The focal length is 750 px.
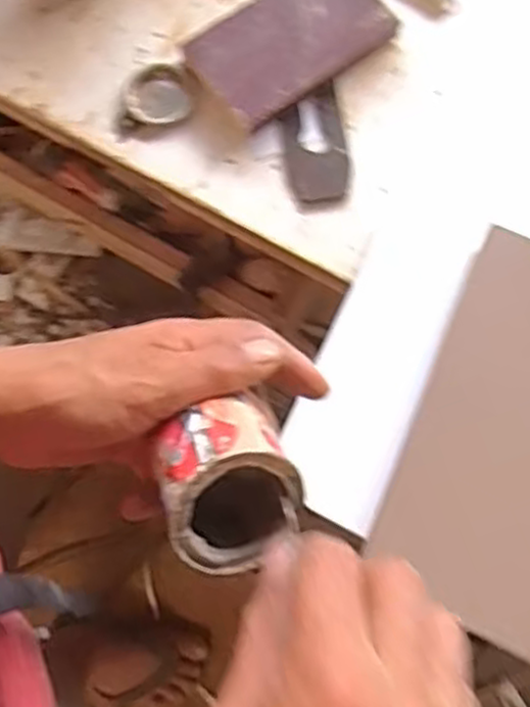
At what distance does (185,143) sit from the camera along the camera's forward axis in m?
0.493

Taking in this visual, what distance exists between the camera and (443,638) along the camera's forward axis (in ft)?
0.873

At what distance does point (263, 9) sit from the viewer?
1.580ft

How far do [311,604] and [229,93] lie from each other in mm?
341

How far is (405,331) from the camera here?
1.478 feet

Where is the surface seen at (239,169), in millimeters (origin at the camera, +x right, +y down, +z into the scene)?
(-17, -124, 490)

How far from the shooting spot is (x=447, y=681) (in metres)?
0.254

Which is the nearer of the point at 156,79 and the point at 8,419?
the point at 8,419

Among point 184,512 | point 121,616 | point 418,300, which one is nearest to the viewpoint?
point 184,512

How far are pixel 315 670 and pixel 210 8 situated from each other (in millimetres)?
435

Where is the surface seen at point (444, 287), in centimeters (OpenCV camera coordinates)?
(11.0, -4.2, 45.9)

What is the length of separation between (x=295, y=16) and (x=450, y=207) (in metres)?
0.169

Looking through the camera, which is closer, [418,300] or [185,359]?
[185,359]

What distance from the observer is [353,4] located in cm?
48.9

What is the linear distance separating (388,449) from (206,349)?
0.478 ft

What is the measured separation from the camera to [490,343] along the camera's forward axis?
50.3 cm

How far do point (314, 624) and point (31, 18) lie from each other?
459 millimetres

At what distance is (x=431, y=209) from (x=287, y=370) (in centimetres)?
18.6

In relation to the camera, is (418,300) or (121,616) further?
(121,616)

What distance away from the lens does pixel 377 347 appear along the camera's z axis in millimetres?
448

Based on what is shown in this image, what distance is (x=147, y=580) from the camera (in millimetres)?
1193

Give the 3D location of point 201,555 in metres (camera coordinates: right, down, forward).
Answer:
(-0.024, 0.073, 0.308)

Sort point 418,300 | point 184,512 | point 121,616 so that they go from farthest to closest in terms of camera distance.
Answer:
point 121,616, point 418,300, point 184,512
